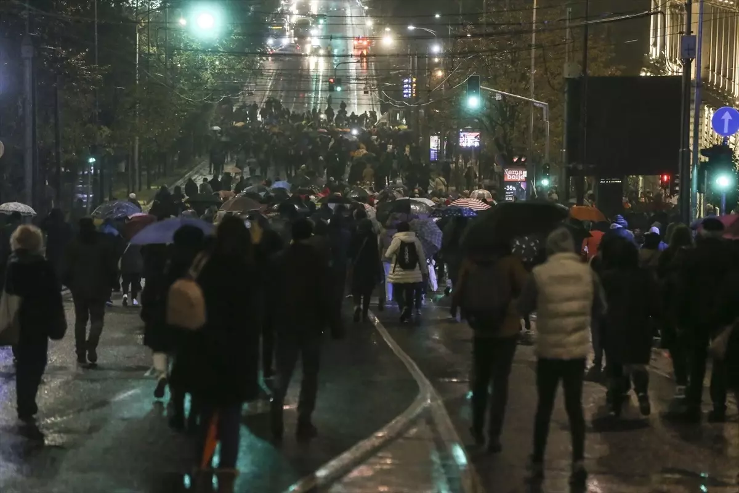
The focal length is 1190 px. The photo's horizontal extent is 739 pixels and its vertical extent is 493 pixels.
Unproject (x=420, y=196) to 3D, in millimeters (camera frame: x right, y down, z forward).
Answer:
(1601, -1581, 37438)

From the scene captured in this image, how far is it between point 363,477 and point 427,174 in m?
36.1

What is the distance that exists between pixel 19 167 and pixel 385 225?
57.7 feet

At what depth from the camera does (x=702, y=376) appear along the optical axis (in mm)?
10742

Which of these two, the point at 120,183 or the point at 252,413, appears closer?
the point at 252,413

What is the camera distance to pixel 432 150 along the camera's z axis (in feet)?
240

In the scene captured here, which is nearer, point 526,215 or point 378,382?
point 526,215

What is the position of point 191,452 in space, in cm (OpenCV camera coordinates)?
(-134, 155, 895)

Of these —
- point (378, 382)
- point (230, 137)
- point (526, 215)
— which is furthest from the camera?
point (230, 137)

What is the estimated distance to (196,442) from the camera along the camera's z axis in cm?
733

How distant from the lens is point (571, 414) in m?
8.16

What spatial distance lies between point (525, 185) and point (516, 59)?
880cm

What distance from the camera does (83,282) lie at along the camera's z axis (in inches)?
519

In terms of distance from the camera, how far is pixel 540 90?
54.7 metres

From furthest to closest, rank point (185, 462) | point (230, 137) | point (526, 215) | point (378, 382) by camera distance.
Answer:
1. point (230, 137)
2. point (378, 382)
3. point (526, 215)
4. point (185, 462)

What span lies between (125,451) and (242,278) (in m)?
2.60

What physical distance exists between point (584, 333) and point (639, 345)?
2.40m

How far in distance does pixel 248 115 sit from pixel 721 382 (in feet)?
190

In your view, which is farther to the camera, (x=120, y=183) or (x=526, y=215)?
(x=120, y=183)

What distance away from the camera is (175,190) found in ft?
106

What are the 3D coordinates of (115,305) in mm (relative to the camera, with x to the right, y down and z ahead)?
(-4630, 1083, 21656)

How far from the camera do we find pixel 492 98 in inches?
2266

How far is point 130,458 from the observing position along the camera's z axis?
876cm
